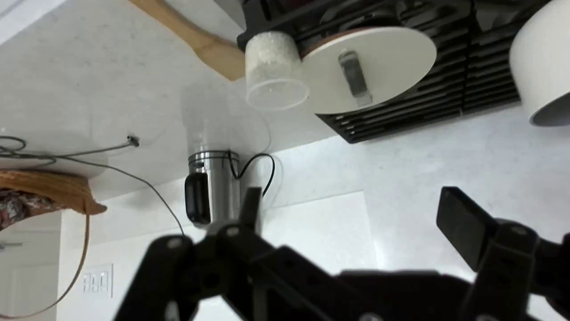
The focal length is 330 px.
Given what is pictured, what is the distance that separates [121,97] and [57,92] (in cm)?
8.7

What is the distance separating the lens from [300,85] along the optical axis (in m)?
0.34

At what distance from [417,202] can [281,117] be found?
357 mm

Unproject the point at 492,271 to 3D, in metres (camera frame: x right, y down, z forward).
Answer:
(0.054, 0.029, 0.087)

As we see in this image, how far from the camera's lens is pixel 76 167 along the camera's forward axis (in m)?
0.82

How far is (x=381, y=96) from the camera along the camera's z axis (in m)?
0.49

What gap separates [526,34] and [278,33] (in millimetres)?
281

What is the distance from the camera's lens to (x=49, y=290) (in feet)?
7.03

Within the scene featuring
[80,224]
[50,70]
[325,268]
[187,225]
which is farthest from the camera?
[80,224]

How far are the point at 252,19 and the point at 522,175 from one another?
61.8cm

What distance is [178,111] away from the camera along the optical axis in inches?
23.76

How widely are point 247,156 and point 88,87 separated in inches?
18.71

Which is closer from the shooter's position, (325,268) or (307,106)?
(307,106)

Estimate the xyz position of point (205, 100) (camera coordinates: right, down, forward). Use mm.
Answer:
(-143, -107, 576)

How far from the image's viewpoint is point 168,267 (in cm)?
9.6

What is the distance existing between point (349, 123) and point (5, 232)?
2.46 m

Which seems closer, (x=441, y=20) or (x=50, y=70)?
(x=441, y=20)

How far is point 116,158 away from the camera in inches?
31.33

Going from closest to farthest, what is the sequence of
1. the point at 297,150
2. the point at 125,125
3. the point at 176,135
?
the point at 125,125
the point at 176,135
the point at 297,150

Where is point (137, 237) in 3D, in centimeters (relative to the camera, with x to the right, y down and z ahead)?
(-50.5, 25.7, 110.1)

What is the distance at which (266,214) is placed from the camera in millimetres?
906

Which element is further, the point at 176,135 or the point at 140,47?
the point at 176,135

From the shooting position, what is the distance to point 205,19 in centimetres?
38.5
